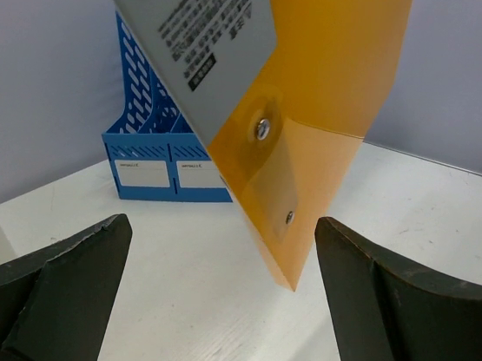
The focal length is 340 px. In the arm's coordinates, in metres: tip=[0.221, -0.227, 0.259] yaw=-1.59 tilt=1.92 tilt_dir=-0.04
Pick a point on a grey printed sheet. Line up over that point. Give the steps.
Grey printed sheet: pixel (196, 35)
Where the gripper would land: below the image
Gap right in the image ~ 0.001 m
Gap up in the image ~ -0.032 m, after correcting for the viewing angle (in raw pixels, the point is above the landing spot)
Image right, in the arm's axes = (cos(yaw), sin(yaw)) = (cos(-1.59), sin(-1.59)) = (-0.019, -1.000)
Image up, in the arm's axes = (-sin(yaw), cos(yaw)) = (1.000, -0.019)
Move = gap right * image right + gap up * image up = 0.001 * (-0.019, -1.000) + (-0.032) * (1.000, -0.019) = (-0.032, 0.000) m
New position = tip + move = (0.221, -0.227) + (-0.032, 0.000) = (0.189, -0.227) m
Length of the move = sqrt((-0.032)**2 + 0.000**2) = 0.032 m
Already lined up (within 0.02 m)? 0.032 >= 0.02, so no
